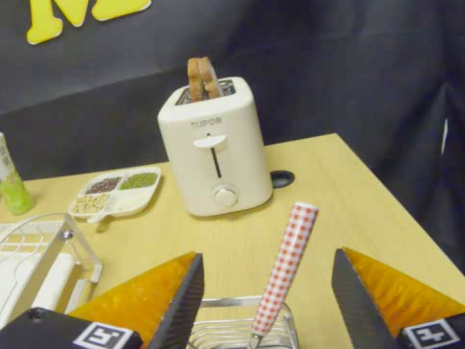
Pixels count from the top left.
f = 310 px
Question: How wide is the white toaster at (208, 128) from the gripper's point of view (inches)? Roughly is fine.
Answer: 5

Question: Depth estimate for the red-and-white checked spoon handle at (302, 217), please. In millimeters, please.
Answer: 127

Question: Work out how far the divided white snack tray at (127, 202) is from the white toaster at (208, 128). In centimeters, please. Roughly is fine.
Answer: 23

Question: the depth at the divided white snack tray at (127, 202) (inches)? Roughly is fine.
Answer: 18

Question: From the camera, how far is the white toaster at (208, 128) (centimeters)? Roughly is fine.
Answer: 36

